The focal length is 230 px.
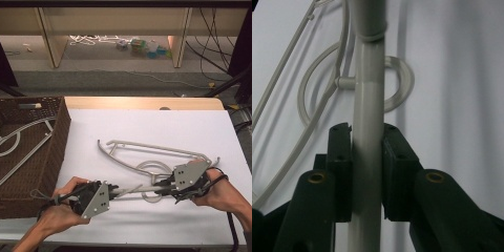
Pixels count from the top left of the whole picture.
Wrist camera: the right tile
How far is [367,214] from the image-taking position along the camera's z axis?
3.42 inches

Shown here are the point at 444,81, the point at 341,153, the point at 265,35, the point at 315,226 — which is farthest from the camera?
the point at 265,35

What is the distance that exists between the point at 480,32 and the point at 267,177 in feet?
0.90

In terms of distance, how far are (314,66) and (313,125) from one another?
83 mm

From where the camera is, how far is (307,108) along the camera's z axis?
0.923 feet

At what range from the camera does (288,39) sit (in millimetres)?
373

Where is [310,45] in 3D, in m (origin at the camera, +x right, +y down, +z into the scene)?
(-0.104, -0.123, 0.336)

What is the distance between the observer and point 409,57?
0.25m

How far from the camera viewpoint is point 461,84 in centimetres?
21.4

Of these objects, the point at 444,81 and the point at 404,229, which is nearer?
the point at 404,229

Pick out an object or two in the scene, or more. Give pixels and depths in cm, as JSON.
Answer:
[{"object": "bar", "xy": [365, 130], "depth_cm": 9.6}]

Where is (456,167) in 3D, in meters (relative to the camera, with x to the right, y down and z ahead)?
(0.059, 0.032, 0.186)

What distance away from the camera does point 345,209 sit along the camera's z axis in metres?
0.08

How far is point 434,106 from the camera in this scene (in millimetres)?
215

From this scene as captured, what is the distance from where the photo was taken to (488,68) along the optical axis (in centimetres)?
21.1

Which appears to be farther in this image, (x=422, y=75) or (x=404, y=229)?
(x=422, y=75)

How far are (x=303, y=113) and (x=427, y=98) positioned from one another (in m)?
0.14

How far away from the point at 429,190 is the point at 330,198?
29mm
